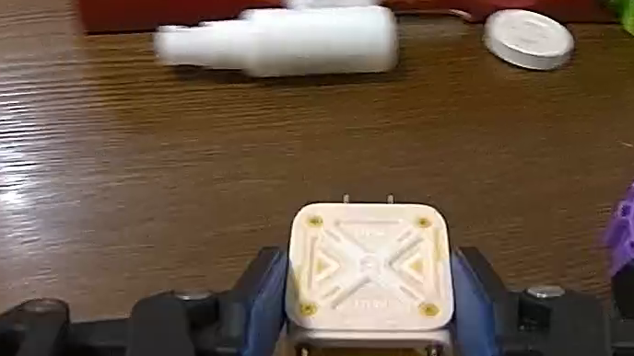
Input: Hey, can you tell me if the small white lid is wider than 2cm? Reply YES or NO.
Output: YES.
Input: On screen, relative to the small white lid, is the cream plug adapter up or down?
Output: down
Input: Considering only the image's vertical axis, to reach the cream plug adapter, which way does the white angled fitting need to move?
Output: down
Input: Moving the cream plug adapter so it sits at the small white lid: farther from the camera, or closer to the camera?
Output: farther
